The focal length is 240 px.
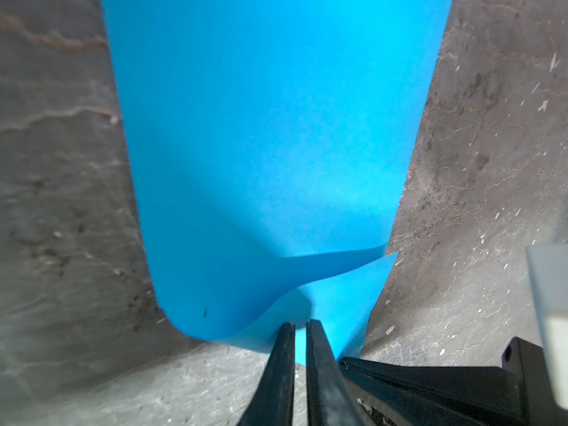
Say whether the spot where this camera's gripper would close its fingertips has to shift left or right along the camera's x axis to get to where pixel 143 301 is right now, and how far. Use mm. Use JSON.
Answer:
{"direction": "left", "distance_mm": 48}

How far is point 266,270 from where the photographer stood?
8.9 centimetres

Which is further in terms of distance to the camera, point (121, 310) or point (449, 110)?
point (449, 110)

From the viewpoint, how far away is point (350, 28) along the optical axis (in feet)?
0.223

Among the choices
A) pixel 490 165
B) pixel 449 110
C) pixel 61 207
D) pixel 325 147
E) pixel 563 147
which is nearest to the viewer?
pixel 61 207

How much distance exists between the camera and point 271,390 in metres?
0.066

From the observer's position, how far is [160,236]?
0.232 feet

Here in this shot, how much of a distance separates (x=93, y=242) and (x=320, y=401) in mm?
70

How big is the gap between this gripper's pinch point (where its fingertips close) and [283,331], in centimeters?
1.0

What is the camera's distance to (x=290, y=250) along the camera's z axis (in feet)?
0.297

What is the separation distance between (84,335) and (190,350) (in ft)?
0.105

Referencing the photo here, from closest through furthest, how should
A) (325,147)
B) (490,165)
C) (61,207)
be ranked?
(61,207)
(325,147)
(490,165)

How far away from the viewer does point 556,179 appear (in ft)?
0.642

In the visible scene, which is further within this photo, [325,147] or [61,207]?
[325,147]

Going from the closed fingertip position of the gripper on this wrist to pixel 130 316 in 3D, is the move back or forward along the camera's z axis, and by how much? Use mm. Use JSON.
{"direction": "back", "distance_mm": 20}

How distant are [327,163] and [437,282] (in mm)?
135

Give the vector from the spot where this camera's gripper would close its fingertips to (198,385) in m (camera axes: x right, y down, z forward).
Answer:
(-0.039, 0.017, 0.003)

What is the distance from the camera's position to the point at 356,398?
0.128 meters

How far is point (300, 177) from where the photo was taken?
0.081 metres

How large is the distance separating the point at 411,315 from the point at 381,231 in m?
0.088

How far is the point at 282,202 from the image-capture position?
82 mm

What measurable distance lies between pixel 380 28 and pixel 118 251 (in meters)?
0.100

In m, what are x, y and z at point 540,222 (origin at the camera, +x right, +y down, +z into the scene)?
(0.252, 0.009, 0.216)

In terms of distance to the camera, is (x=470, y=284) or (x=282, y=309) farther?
(x=470, y=284)

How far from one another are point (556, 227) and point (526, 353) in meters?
0.243

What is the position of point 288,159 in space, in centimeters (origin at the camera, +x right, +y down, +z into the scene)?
(0.2, -1.6, 7.7)

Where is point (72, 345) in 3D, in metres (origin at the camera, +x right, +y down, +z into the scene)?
(-0.059, 0.035, 0.073)
